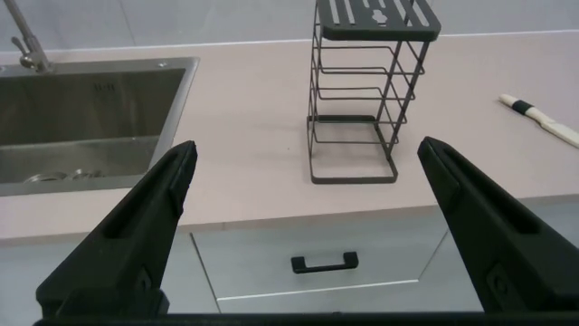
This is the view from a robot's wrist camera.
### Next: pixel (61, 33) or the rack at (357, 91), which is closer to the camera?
The rack at (357, 91).

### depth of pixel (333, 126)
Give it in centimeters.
48.1 cm.

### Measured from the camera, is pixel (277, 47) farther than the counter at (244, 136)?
Yes.

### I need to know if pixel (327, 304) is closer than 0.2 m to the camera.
No.

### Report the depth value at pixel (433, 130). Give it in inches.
18.8 in.

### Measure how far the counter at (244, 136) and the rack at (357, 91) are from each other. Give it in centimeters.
25.2 cm.

